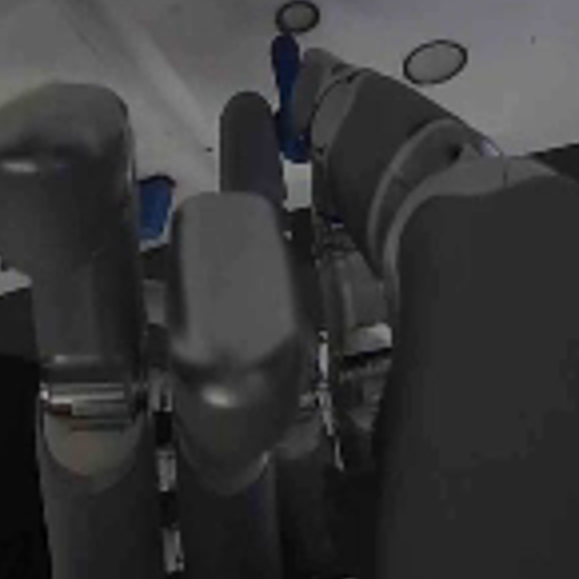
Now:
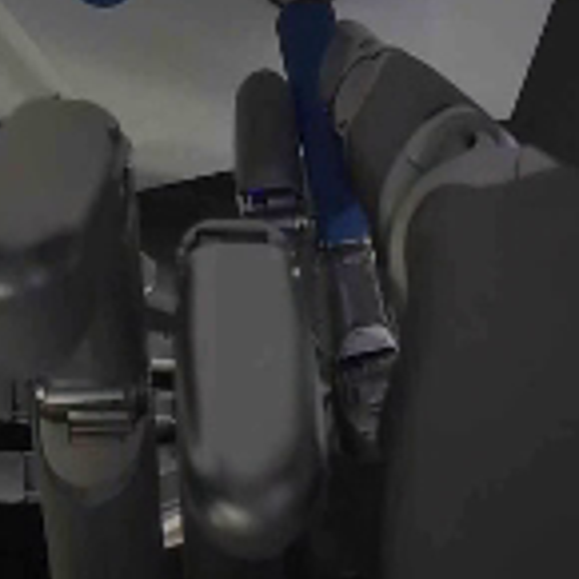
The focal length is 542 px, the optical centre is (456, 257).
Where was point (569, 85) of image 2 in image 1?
out of view
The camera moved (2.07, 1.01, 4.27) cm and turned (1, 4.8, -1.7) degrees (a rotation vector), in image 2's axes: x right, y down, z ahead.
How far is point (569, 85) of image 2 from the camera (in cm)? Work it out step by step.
In image 1: out of view, so can't triangulate
Depth by eye ≈ 24.2 cm
